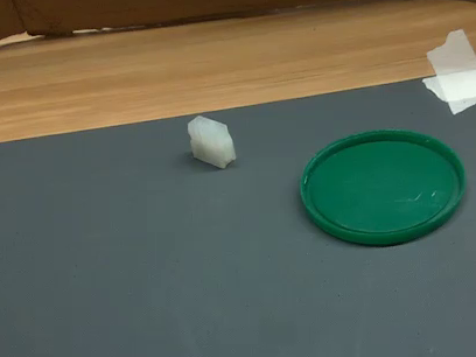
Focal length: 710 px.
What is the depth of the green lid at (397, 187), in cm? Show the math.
True size ≈ 8.7 cm
Endpoints: (300, 187), (466, 187)
Apparent size = 466 − 300 = 166 px
Distance from the camera = focal length × true size ÷ apparent size = 710 × 8.7 ÷ 166 = 37.2 cm
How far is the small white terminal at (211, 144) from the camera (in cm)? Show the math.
True size ≈ 2.9 cm
Endpoints: (206, 116), (216, 165)
Apparent size = √((216 − 206)² + (165 − 116)²) = 50 px
Distance from the camera = focal length × true size ÷ apparent size = 710 × 2.9 ÷ 50 = 41.2 cm
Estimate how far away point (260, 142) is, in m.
0.430
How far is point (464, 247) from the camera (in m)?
0.345
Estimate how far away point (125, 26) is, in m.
0.576
